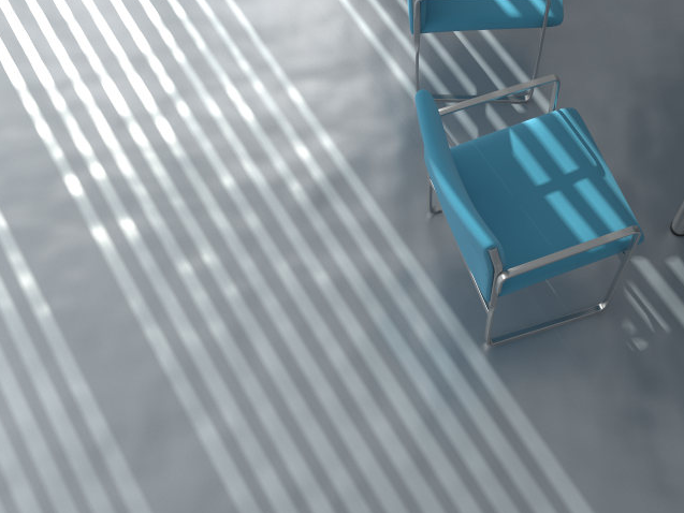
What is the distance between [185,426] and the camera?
9.38 feet

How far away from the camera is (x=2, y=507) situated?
110 inches

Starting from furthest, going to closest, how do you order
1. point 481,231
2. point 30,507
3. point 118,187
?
1. point 118,187
2. point 30,507
3. point 481,231

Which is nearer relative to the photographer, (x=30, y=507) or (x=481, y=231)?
(x=481, y=231)

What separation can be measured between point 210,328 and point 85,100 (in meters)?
1.00

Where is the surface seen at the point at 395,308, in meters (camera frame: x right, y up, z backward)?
(0.17, -0.16, -2.97)

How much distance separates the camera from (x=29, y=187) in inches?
128

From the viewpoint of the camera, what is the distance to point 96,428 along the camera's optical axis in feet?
9.44

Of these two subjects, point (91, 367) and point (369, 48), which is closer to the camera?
point (91, 367)

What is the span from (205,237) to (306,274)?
0.36m

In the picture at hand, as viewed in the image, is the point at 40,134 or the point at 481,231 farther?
the point at 40,134

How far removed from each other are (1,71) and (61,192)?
576mm

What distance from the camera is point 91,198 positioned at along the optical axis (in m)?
3.22

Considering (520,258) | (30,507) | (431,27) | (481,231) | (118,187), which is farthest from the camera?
(118,187)

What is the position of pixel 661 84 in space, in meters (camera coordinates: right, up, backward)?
(1.12, 0.60, -3.26)

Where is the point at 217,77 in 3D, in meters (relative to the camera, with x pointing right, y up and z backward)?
(-0.44, 0.63, -3.40)

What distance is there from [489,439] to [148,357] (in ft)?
3.49

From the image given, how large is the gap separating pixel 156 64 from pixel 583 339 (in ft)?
5.83

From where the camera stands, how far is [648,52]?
333cm

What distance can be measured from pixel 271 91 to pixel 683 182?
144 centimetres

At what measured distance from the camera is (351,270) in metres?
3.04

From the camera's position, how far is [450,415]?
9.22ft

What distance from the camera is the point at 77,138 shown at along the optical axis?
10.9 feet
